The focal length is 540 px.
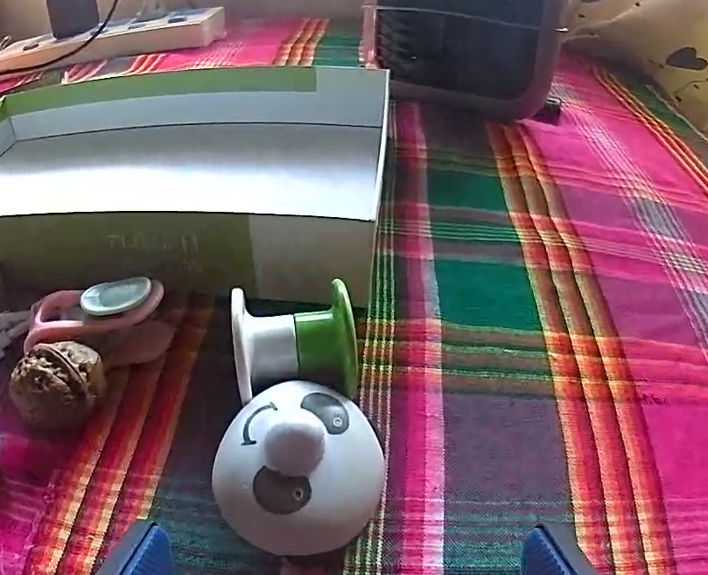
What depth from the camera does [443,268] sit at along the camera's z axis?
20.0 cm

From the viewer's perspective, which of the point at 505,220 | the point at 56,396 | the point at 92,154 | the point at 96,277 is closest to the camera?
the point at 56,396

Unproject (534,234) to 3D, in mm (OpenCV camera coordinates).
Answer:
(76, -24, 220)

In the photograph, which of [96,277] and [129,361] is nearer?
[129,361]

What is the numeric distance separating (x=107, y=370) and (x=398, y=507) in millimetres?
98

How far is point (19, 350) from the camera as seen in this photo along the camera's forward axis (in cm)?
16.2

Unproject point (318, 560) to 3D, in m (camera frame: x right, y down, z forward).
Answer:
(-0.008, 0.064, 0.115)

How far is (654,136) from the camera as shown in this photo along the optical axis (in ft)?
1.132

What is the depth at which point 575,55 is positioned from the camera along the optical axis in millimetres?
507

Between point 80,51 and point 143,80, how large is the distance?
0.821 feet

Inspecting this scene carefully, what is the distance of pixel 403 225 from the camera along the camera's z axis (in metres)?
0.221

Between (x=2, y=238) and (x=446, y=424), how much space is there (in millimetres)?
168

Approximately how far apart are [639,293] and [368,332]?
0.374 feet

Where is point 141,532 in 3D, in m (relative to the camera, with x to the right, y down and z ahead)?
(-0.042, 0.047, 0.092)

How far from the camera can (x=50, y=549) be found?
11.1cm

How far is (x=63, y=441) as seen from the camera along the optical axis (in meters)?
0.137

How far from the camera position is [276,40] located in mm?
459

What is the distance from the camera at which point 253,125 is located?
0.286m

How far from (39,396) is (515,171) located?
0.773ft

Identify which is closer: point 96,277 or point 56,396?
point 56,396

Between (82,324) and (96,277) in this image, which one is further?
(96,277)

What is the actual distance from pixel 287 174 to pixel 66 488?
0.168 meters

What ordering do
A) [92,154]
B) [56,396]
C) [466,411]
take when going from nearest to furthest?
1. [56,396]
2. [466,411]
3. [92,154]
